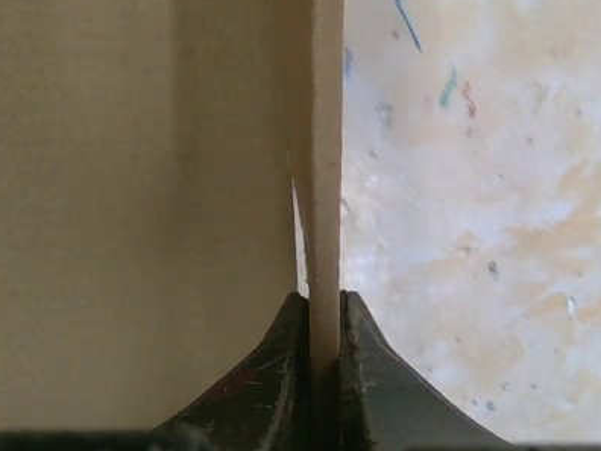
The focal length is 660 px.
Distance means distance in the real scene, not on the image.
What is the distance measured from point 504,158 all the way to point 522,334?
0.054 metres

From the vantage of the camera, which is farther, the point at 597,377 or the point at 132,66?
the point at 597,377

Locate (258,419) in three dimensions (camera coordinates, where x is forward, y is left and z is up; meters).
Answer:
(0.080, 0.005, -0.023)

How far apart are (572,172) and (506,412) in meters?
0.076

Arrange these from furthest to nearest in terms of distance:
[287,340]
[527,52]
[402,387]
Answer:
[527,52]
[287,340]
[402,387]

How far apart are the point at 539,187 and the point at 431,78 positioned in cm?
4.7

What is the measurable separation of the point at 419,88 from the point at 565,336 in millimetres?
90

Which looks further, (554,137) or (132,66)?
(554,137)

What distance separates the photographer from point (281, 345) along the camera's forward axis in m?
0.110

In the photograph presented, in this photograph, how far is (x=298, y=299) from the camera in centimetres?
13.7

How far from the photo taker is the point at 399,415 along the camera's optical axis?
81 mm

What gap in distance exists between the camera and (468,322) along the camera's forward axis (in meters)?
0.191

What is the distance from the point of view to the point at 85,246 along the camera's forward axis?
0.164m

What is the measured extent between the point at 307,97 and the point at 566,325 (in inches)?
4.28

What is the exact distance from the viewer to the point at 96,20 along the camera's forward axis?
15.6cm

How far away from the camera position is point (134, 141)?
162mm

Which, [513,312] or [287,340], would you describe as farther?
[513,312]

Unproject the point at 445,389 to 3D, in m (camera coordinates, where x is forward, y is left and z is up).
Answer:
(0.193, -0.043, -0.049)

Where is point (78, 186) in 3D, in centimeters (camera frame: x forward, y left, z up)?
(16.1, 5.3, 1.0)

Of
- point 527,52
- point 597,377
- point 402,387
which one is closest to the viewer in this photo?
point 402,387

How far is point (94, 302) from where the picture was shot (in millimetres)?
167

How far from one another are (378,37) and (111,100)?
0.230 ft

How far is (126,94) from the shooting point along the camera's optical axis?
160 millimetres
